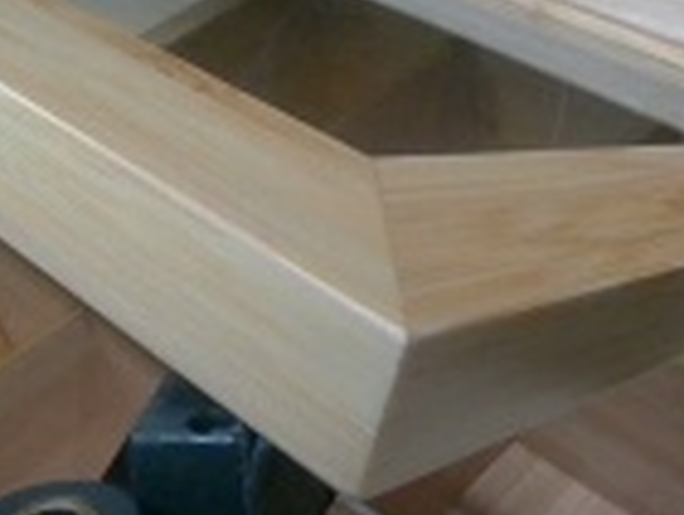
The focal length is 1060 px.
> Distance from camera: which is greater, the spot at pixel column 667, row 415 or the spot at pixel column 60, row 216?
the spot at pixel column 667, row 415
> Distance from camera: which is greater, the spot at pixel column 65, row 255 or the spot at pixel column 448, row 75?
the spot at pixel column 448, row 75
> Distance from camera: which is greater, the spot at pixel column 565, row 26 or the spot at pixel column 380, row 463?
the spot at pixel column 565, row 26
